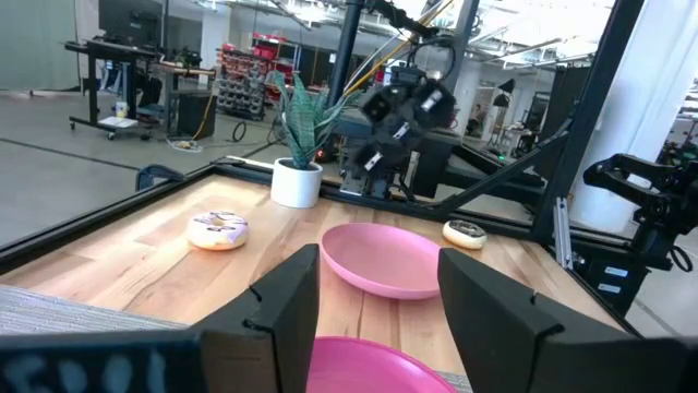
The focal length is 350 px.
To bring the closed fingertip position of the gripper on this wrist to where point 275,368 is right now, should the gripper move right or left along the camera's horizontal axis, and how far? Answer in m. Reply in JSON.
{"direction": "left", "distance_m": 0.025}

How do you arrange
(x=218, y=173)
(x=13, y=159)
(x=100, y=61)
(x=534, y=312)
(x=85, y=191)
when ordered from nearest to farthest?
(x=534, y=312) < (x=218, y=173) < (x=85, y=191) < (x=13, y=159) < (x=100, y=61)

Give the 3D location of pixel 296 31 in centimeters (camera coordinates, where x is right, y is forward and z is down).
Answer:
(-61.4, 386.4, -185.8)

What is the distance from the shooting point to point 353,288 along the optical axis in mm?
423

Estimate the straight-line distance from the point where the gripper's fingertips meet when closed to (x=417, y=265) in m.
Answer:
0.39

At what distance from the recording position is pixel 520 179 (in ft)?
2.64

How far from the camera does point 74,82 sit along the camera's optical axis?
3.73 meters

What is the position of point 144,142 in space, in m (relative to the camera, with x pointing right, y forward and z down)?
(-1.828, 3.090, -0.509)

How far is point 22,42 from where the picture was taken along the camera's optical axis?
3391 mm

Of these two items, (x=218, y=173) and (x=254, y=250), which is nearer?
(x=254, y=250)

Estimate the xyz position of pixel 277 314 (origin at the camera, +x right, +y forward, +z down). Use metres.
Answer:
(-0.014, 0.067, 0.022)

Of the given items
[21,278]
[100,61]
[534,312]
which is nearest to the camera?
[534,312]

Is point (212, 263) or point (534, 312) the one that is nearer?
point (534, 312)

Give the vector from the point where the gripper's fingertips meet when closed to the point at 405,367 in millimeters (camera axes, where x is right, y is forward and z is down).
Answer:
(35, 188, 122)

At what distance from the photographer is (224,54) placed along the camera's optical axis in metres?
3.84

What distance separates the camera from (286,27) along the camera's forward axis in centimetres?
388.1

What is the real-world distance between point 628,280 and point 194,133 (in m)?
3.43

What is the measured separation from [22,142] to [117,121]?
0.67 metres

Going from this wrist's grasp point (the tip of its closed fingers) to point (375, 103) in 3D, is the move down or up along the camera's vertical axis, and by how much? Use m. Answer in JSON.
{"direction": "up", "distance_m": 0.180}

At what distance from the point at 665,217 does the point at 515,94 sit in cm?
300.1

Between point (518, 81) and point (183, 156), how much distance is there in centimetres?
301.6

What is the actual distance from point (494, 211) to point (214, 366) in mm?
848

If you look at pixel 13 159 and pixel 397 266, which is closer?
pixel 397 266

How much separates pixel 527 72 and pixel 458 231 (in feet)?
10.29

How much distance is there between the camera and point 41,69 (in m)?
3.53

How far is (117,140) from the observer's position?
9.947ft

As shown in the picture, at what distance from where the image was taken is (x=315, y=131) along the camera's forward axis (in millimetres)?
664
